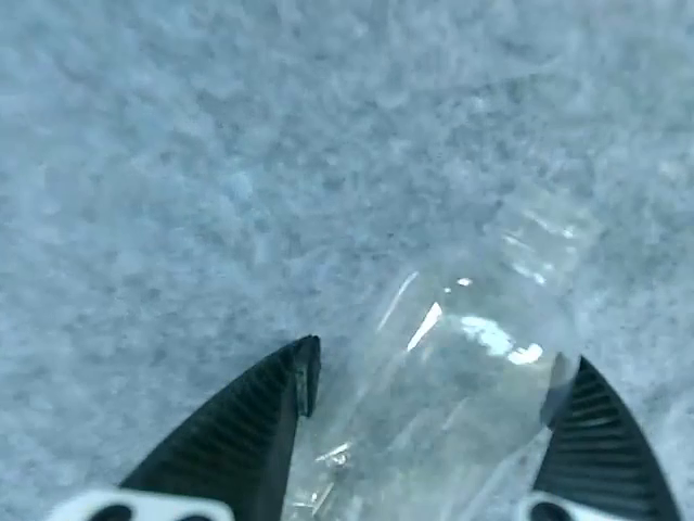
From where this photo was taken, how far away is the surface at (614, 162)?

roughly 4.2 inches

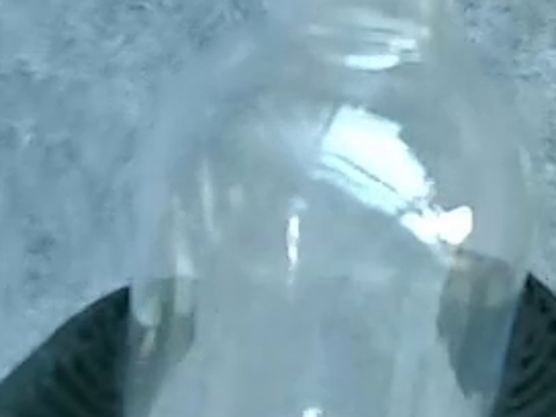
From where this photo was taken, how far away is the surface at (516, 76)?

roughly 8.8 inches

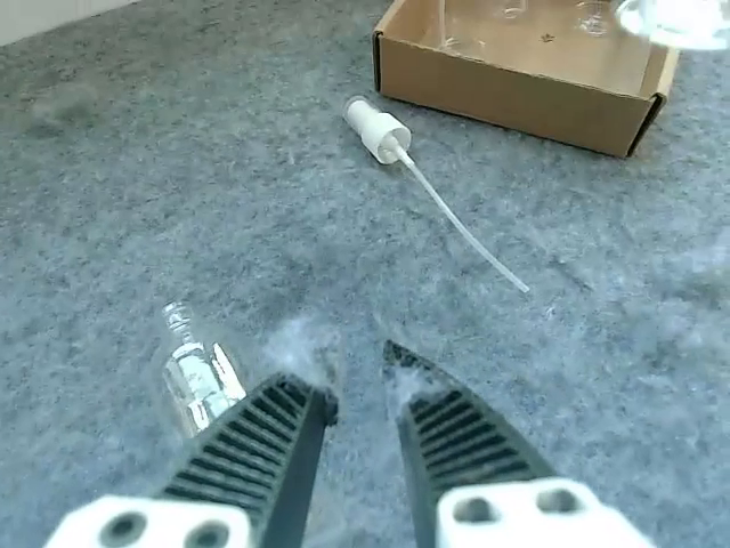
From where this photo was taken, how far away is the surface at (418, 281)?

roughly 9.8 inches

